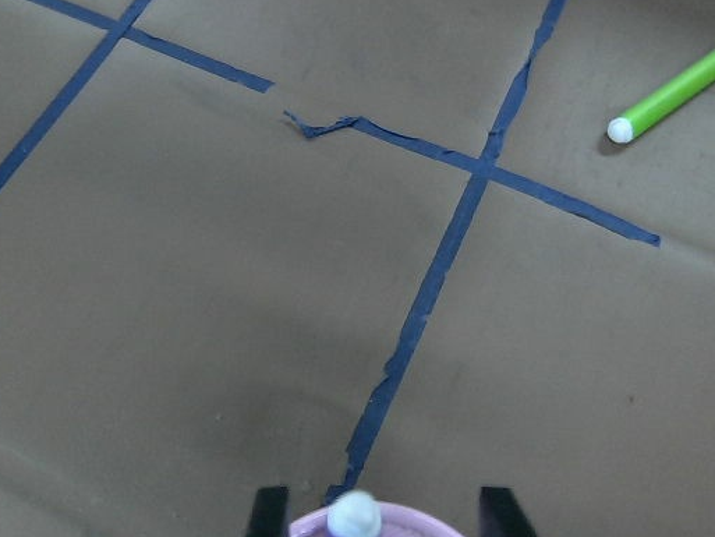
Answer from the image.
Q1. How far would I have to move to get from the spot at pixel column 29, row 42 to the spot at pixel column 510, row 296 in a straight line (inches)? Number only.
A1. 12.7

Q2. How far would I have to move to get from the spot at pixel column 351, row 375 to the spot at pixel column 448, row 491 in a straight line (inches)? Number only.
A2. 2.7

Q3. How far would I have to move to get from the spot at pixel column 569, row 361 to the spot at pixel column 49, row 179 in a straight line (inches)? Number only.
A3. 11.4

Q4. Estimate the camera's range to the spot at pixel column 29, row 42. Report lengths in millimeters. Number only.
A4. 389

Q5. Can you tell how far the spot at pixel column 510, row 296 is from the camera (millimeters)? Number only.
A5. 333

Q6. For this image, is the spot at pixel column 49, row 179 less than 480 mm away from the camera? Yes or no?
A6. Yes

